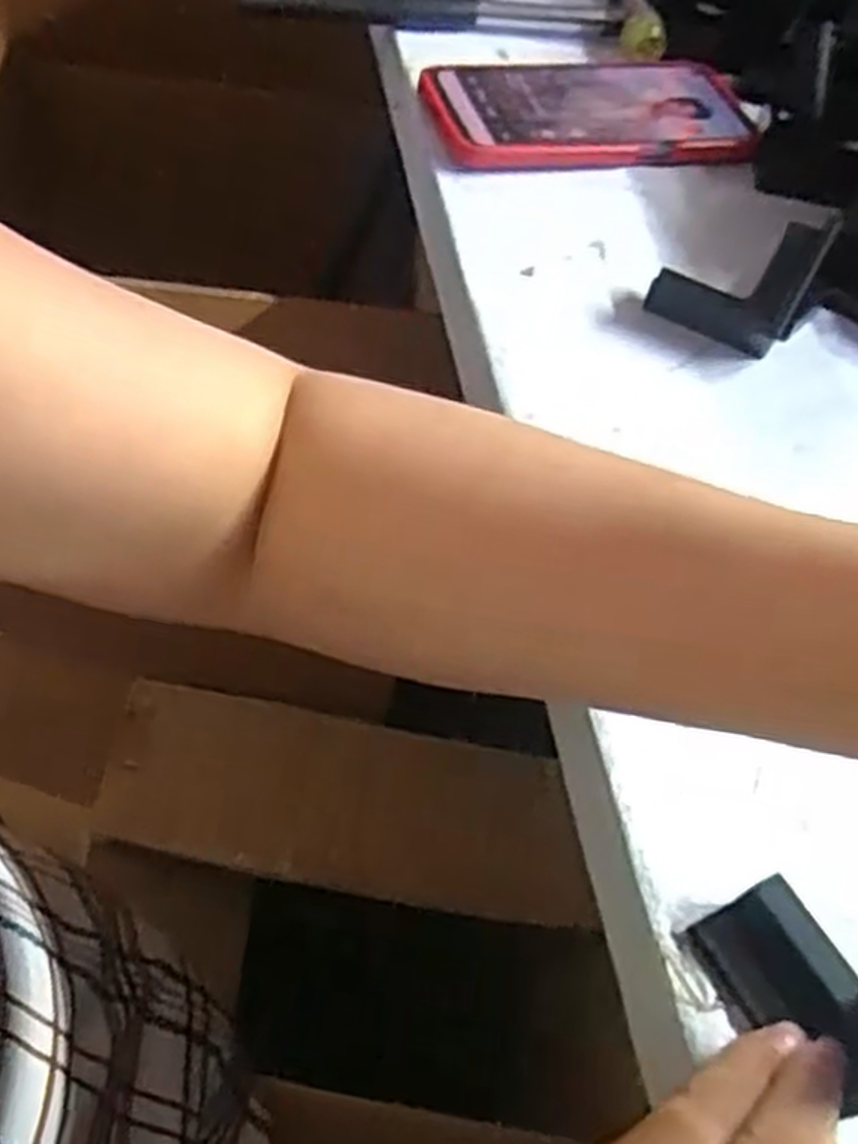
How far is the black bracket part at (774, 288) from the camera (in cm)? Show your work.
Endpoints: (643, 305), (837, 234)
Actual size ~ 8.7 cm
Size in the image = sqrt((837 - 643)**2 + (305 - 234)**2) = 207 px
Focal length ~ 1040 px
Depth = focal length * actual size / size in the image = 1040 * 8.7 / 207 = 43.7 cm
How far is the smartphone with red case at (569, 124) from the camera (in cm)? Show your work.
Endpoints: (433, 124), (749, 118)
Actual size ~ 16.0 cm
Size in the image = sqrt((749 - 433)**2 + (124 - 118)**2) = 316 px
Depth = focal length * actual size / size in the image = 1040 * 16.0 / 316 = 52.7 cm
